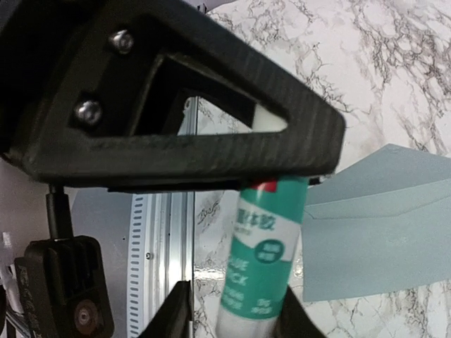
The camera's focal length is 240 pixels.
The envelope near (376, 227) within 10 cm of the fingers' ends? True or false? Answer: False.
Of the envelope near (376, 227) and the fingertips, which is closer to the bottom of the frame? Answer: The fingertips.
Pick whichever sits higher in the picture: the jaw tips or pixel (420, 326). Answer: The jaw tips.
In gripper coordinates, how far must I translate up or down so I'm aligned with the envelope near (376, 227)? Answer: Down 6.7 cm.
